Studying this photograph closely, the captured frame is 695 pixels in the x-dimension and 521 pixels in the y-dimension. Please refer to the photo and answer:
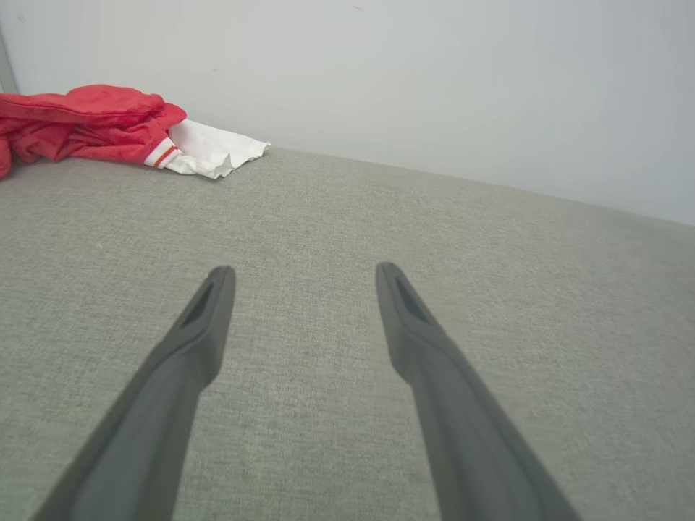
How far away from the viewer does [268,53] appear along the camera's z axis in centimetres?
52.1

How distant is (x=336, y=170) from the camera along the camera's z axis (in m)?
0.40

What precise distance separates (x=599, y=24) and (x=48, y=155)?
2.375ft

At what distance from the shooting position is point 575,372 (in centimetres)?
23.2

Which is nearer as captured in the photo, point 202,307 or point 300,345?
point 202,307

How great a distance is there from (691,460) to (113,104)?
20.17 inches

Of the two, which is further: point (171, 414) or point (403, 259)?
point (403, 259)

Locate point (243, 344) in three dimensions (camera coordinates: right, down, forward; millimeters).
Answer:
(-58, 47, 196)

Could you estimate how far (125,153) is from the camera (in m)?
0.31

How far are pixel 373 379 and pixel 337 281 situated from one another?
7.4cm

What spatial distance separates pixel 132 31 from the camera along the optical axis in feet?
1.62

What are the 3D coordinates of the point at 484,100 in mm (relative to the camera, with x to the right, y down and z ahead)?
(220, -258, 571)

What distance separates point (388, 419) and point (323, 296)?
8.4 centimetres

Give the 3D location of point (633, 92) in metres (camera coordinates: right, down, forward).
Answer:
(0.457, -0.269, 0.568)

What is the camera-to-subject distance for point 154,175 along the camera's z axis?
1.035 ft

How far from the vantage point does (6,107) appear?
25.8 centimetres

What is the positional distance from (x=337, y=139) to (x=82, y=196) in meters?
0.42

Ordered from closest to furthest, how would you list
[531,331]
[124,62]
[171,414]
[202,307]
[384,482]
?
1. [171,414]
2. [202,307]
3. [384,482]
4. [531,331]
5. [124,62]

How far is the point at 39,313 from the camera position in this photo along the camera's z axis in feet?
0.59

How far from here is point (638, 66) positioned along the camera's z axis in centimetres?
54.5

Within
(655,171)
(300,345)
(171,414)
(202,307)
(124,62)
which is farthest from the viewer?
(655,171)

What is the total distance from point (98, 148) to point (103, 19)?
33.2 cm

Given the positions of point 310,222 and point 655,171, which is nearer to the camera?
point 310,222
